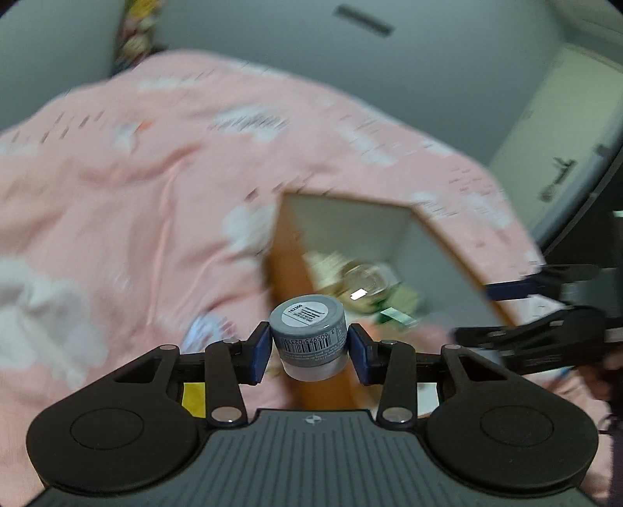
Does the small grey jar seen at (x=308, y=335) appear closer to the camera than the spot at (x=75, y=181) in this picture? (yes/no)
yes
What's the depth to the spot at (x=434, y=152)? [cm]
110.6 centimetres
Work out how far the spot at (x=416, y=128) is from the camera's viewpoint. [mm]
2096 millimetres
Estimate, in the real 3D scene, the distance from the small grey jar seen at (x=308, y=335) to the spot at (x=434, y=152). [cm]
121.9 centimetres
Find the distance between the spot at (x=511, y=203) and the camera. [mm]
2034 millimetres
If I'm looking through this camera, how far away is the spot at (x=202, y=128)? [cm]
53.0 centimetres
